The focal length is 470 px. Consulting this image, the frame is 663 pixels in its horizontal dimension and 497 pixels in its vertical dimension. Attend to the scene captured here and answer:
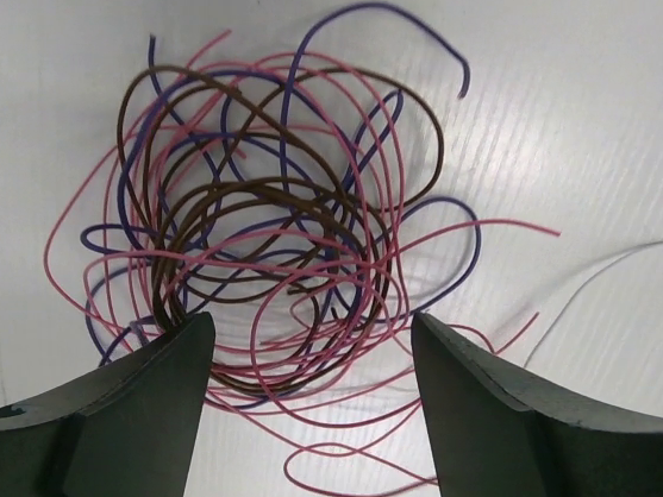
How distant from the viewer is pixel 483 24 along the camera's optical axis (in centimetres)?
15.7

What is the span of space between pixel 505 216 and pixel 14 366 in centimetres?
21.6

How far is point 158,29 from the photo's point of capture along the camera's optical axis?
0.155 metres

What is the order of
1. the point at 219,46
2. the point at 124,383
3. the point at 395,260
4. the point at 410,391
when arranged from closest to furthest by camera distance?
1. the point at 124,383
2. the point at 219,46
3. the point at 395,260
4. the point at 410,391

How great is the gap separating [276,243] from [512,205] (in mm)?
90

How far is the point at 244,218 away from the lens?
0.581 ft

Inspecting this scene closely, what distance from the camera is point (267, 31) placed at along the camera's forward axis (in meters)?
0.156

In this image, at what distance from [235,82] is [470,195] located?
9.3cm

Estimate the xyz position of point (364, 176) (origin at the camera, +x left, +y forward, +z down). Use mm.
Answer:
(-12, 173, -26)

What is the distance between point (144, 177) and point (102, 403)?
0.111 meters

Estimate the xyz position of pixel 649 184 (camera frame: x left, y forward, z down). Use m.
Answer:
(-0.117, 0.176, -0.023)

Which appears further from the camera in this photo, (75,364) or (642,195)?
(75,364)

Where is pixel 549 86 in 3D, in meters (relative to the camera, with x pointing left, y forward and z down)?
(-0.074, 0.164, -0.055)

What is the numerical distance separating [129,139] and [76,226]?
0.041m

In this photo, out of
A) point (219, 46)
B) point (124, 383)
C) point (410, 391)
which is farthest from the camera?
point (410, 391)

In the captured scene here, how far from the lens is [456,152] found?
170 mm

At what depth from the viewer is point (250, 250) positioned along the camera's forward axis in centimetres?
18.0

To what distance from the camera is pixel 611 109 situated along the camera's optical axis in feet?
0.547

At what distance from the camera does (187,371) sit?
0.119 meters

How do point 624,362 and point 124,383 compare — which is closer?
point 124,383

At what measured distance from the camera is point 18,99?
162 millimetres

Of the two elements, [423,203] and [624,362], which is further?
[624,362]
